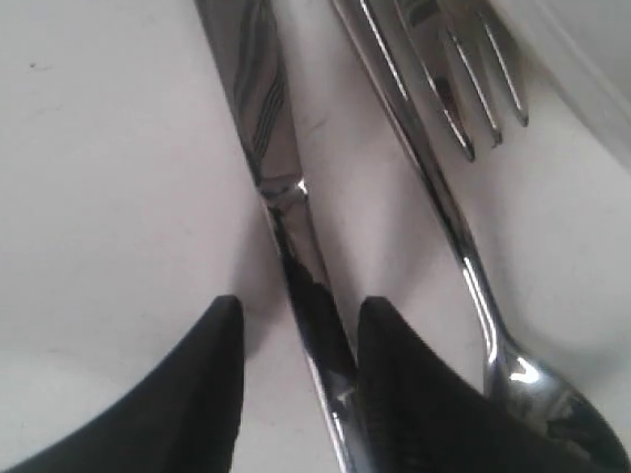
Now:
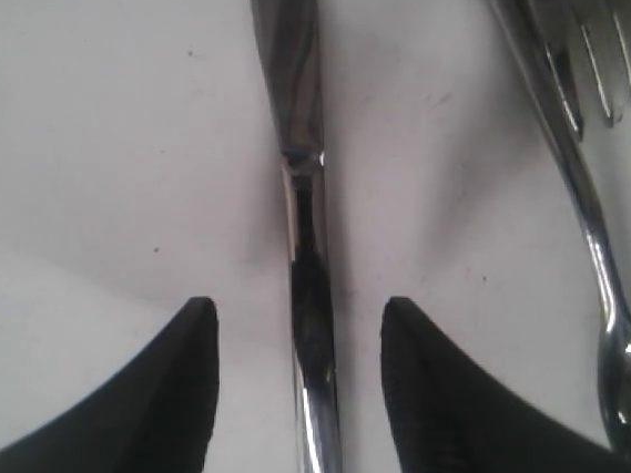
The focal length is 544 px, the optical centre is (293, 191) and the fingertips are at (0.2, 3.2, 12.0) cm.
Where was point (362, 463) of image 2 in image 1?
out of view
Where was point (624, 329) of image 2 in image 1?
[506, 353]
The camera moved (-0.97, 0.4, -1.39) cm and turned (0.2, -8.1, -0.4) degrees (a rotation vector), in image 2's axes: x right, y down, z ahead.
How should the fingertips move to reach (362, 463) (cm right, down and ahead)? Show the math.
In image 1: out of view, so can't triangulate
Depth ~ 13.8 cm
Right of the camera = (x - centre x) * depth / focal length = (362 - 293) * 13.8 / 544 = 1.8 cm
Down from the camera = (y - centre y) * depth / focal length = (463 - 191) * 13.8 / 544 = 6.9 cm
Offset = (right, down, depth) - fingertips = (1.8, 6.9, 13.8) - (0.2, 3.2, 12.0) = (1.6, 3.7, 1.8) cm
Would closing now pinch that exact spot? no
